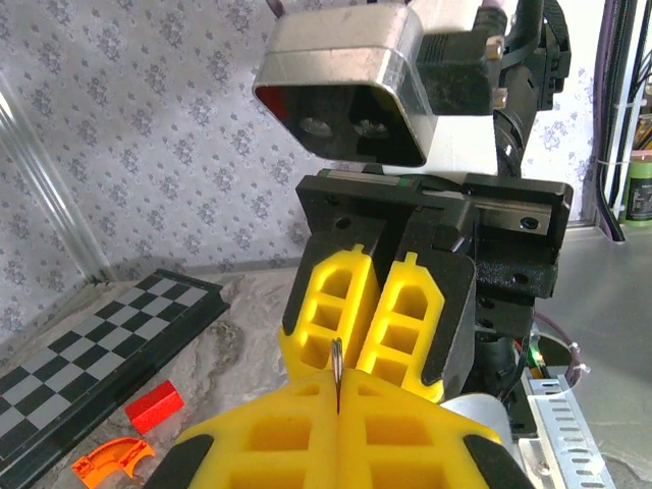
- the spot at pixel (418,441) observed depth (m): 0.07
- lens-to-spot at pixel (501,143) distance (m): 0.17
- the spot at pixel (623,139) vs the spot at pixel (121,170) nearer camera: spot at pixel (623,139)
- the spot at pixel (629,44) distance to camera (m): 0.54
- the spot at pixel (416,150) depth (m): 0.11
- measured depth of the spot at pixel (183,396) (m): 0.53
